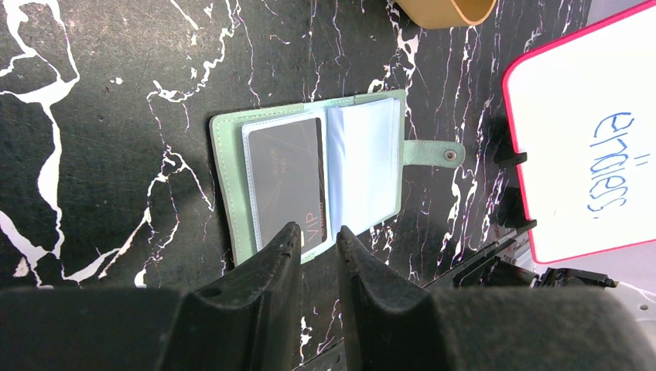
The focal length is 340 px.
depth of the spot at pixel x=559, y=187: 17 inches
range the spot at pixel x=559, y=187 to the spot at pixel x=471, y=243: 6 inches
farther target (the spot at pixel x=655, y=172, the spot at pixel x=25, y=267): The spot at pixel x=655, y=172
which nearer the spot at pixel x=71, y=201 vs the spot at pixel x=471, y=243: The spot at pixel x=71, y=201
